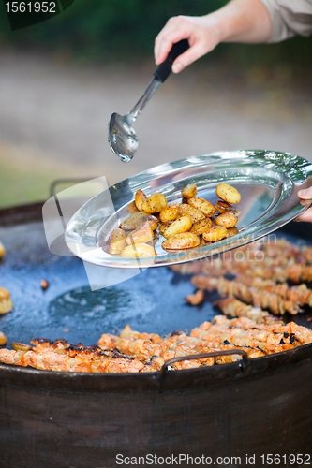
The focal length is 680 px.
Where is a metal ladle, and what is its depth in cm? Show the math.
Pixel: (125, 122)
Edge pixels: (113, 152), (183, 39)
Apparent span = √((183 - 113)² + (152 - 39)²) = 133 px
Real span ≈ 22.6 cm
Depth = focal length · real span / apparent span = 680 · 22.6 / 133 = 115.5 cm
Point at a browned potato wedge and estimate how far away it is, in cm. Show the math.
Pixel: (181, 241)
Edge pixels: (161, 245), (199, 238)
Apparent span = √((199 - 161)² + (245 - 238)²) = 39 px
Real span ≈ 5.7 cm
Depth = focal length · real span / apparent span = 680 · 5.7 / 39 = 99.4 cm
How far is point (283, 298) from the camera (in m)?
1.353
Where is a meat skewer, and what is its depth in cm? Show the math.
Pixel: (256, 294)
Edge pixels: (191, 281), (311, 299)
Apparent span = √((311 - 191)² + (299 - 281)²) = 121 px
Real span ≈ 24.4 cm
Depth = focal length · real span / apparent span = 680 · 24.4 / 121 = 137.1 cm
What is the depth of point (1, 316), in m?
1.305
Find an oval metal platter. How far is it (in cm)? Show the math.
Pixel: (203, 170)
Edge pixels: (65, 234), (310, 174)
Apparent span = √((310 - 65)² + (234 - 174)²) = 252 px
Real span ≈ 42.2 cm
Depth = focal length · real span / apparent span = 680 · 42.2 / 252 = 113.9 cm
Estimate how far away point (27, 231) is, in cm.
157.6
